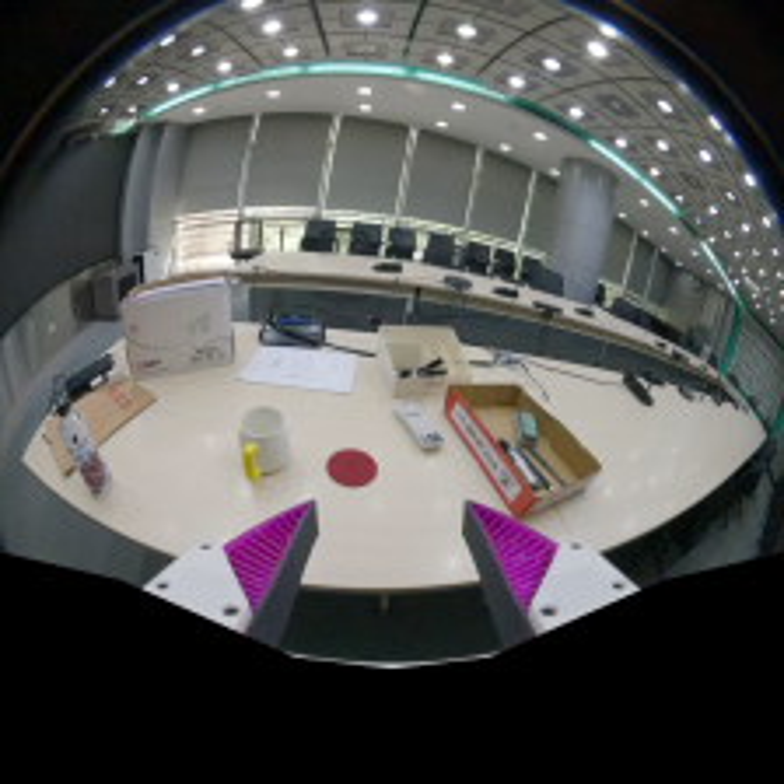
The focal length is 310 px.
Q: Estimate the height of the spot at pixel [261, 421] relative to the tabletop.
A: ~61 millimetres
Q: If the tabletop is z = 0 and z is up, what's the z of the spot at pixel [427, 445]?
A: ~19 millimetres
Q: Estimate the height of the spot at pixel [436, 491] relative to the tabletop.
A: ~0 millimetres
